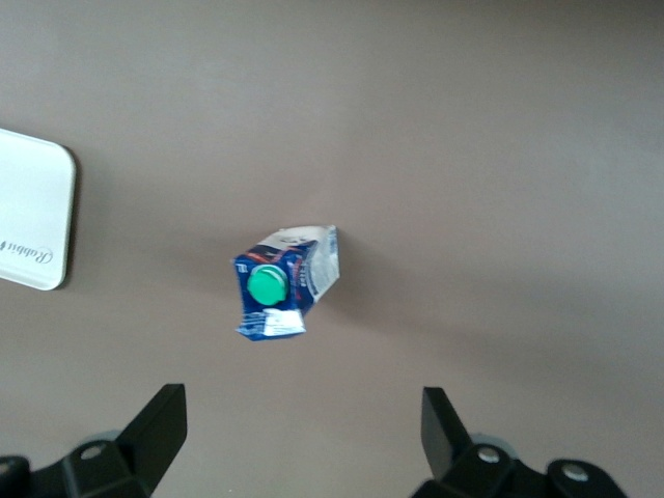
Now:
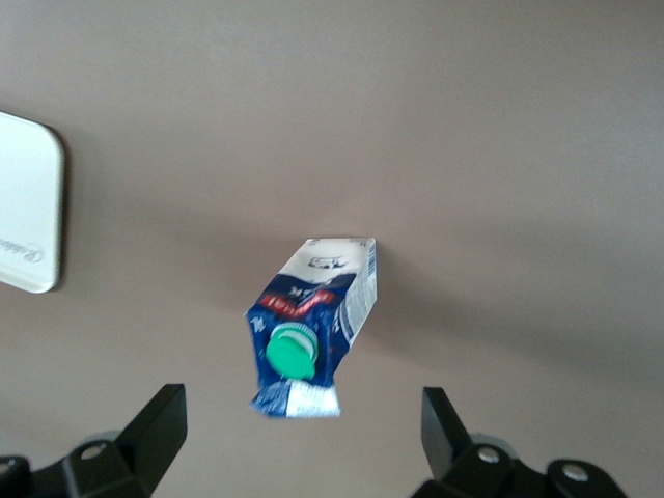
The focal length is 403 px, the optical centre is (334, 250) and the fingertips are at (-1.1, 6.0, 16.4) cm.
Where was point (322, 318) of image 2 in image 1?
[289, 259]
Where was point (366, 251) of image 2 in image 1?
[327, 232]
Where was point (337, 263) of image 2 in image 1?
[303, 238]
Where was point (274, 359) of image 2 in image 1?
[254, 290]
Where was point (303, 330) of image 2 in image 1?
[276, 269]
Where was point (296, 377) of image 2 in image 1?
[271, 304]
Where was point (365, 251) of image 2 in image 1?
[326, 231]
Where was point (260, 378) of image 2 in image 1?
[244, 307]
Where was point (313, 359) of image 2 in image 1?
[284, 290]
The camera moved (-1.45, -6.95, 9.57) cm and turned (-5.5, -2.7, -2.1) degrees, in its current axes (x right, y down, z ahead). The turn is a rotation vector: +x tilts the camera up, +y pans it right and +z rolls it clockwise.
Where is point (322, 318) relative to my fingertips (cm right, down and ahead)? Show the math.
In image 1: (289, 259)
Lens distortion: small
Without the rotation = (289, 259) rotated by (5.5, 2.7, 2.1) degrees = (308, 219)
Parallax in y = 219 - 318 = -99 px
Pixels from centre = 219 - 250 = -31 px
Depth = (focal length · move down - pixels from centre · move ahead) / parallax = (403 · (-6.95) - (-31) · 9.57) / (-99) = (-2800.85 - (-296.67)) / (-99) = -2504.18 / (-99) = 25.3 cm
Right of the camera = (x - centre x) · depth / focal length = (322 - 334) · 25.3 / 403 = -0.8 cm
Down from the camera = (y - centre y) · depth / focal length = (318 - 250) · 25.3 / 403 = 4.3 cm
From the fingertips = (right, down, depth) - fingertips = (-0.8, 4.3, 25.3) - (-1.1, 6.0, 16.4) = (0.3, -1.7, 8.9) cm
If I closed now, would that point be between the fingertips? no
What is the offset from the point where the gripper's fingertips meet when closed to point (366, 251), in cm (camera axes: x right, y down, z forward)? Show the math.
In image 1: (327, 232)
Lens distortion: small
Without the rotation = (327, 232) rotated by (5.5, 2.7, 2.1) degrees = (347, 193)
Parallax in y = 193 - 251 = -58 px
Pixels from centre = 193 - 250 = -57 px
Depth = (focal length · move down - pixels from centre · move ahead) / parallax = (403 · (-6.95) - (-57) · 9.57) / (-58) = (-2800.85 - (-545.49)) / (-58) = -2255.36 / (-58) = 38.9 cm
Right of the camera = (x - centre x) · depth / focal length = (366 - 334) · 38.9 / 403 = 3.1 cm
Down from the camera = (y - centre y) · depth / focal length = (251 - 250) · 38.9 / 403 = 0.1 cm
From the fingertips = (right, down, depth) - fingertips = (3.1, 0.1, 38.9) - (-1.1, 6.0, 16.4) = (4.2, -5.9, 22.5) cm
If I closed now, would that point be between the fingertips? no
